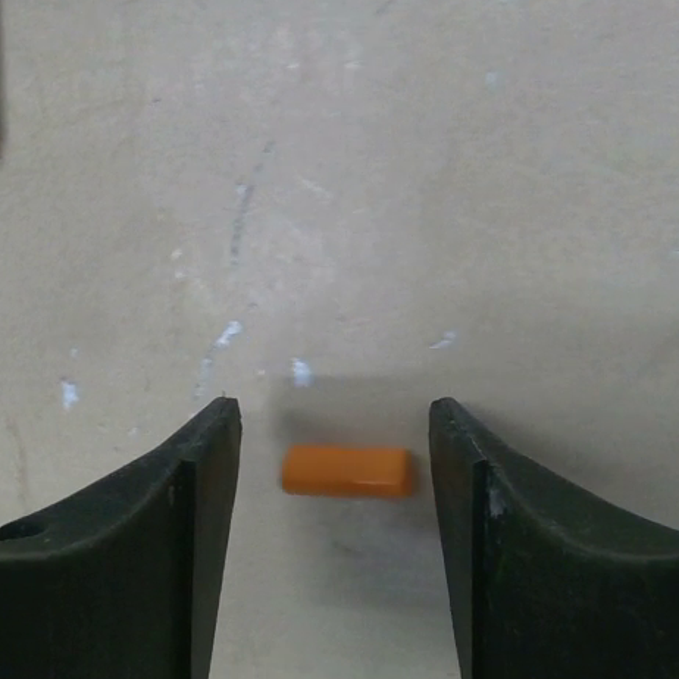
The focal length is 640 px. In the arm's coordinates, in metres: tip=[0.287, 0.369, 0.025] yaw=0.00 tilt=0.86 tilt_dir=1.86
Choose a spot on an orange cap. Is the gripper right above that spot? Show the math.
Orange cap: pixel (327, 469)
Where the gripper would land: (347, 405)
Gap right in the picture ≈ -0.003 m
Gap up in the picture ≈ -0.015 m
Picture right, in the arm's axes = (cos(yaw), sin(yaw)) = (cos(0.00), sin(0.00)) = (1.000, 0.000)
Picture up, in the arm's axes = (-sin(yaw), cos(yaw)) = (0.000, 1.000)
Move = gap right · picture right + gap up · picture up = -0.003 · (1.000, 0.000) + (-0.015) · (0.000, 1.000) = (-0.003, -0.015) m
Target = tip + move = (0.287, 0.369) + (-0.003, -0.015) = (0.284, 0.354) m
Length of the move = √((-0.003)² + (-0.015)²) = 0.015 m
Lined up (within 0.02 m)? 0.015 < 0.02, so yes
